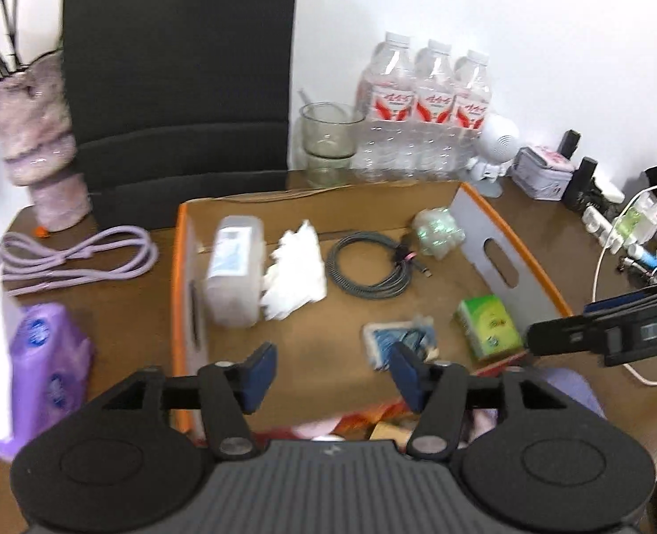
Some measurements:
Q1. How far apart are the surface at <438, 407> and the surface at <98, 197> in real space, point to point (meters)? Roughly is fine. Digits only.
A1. 0.41

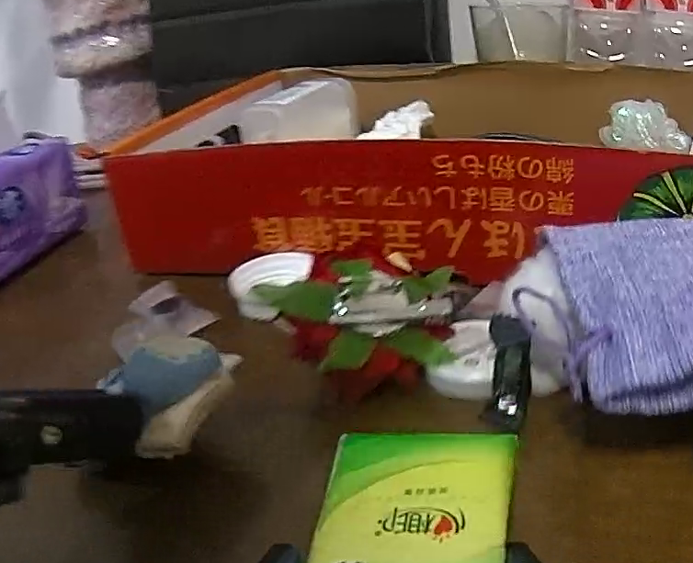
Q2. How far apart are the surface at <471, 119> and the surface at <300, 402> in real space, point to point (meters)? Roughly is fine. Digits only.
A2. 0.30

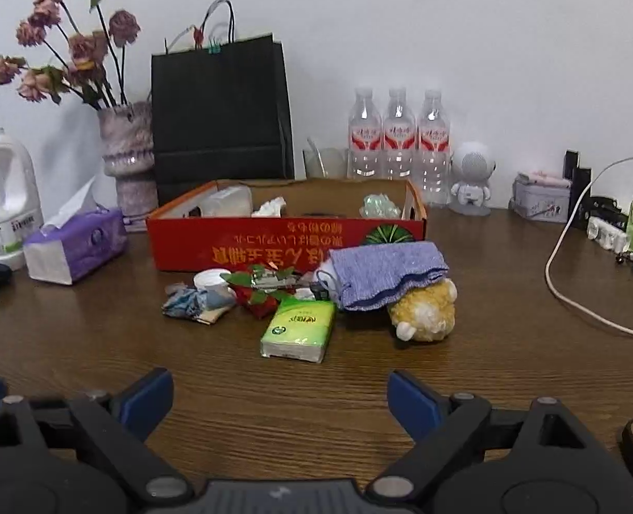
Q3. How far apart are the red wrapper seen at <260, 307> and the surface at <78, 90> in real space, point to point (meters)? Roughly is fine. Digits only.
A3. 0.65

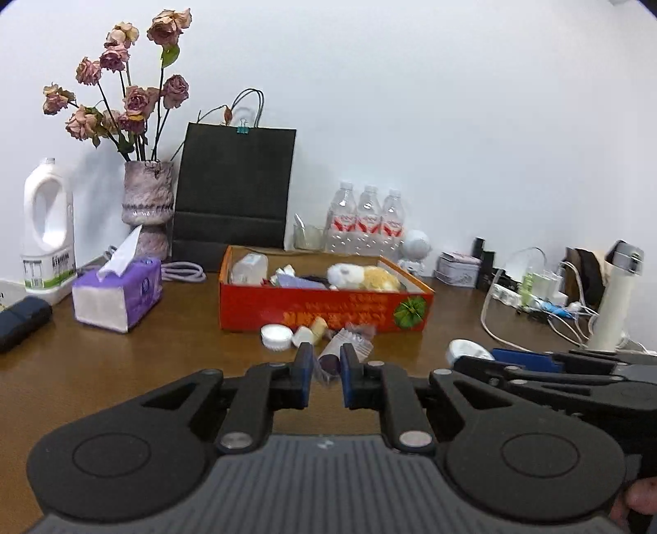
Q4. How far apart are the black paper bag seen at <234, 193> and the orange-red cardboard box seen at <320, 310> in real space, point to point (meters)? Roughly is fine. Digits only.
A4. 0.35

